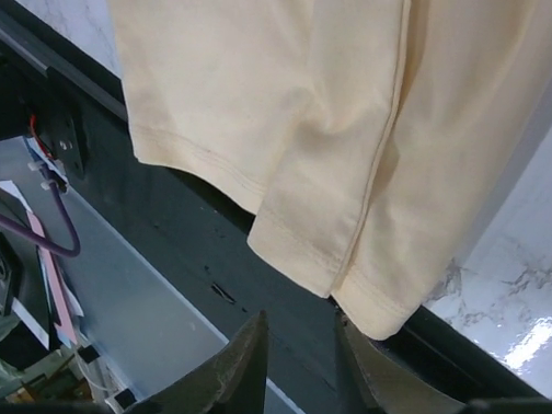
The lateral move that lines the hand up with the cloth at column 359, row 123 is 2 centimeters right.
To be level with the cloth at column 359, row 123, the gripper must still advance 6 centimeters.
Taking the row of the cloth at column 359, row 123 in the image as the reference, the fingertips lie below it.
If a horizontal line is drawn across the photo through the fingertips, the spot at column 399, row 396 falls below it.
